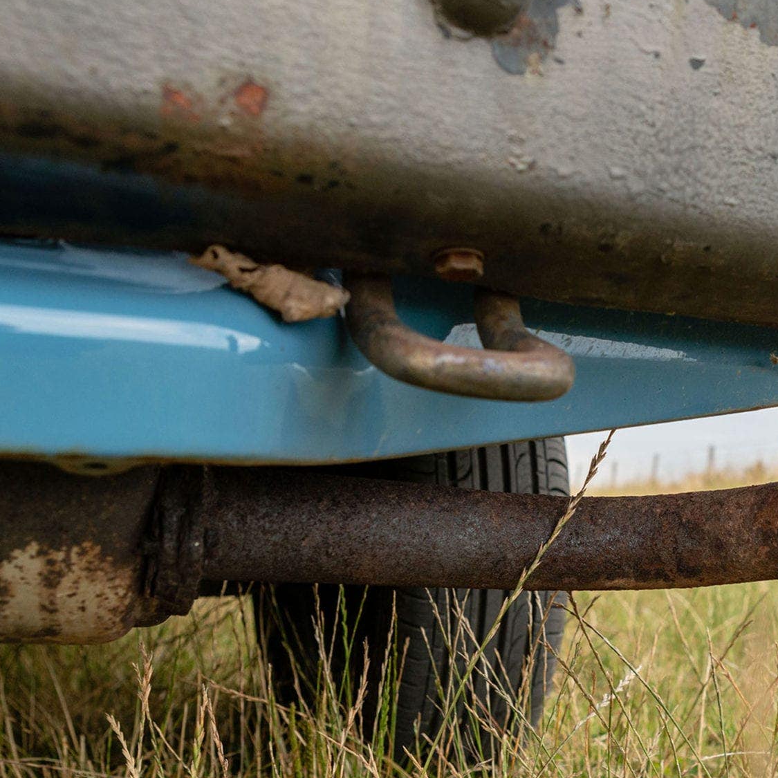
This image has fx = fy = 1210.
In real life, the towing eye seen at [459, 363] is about 78 millimeters long.
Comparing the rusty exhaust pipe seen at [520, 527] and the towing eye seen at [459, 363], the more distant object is the rusty exhaust pipe.
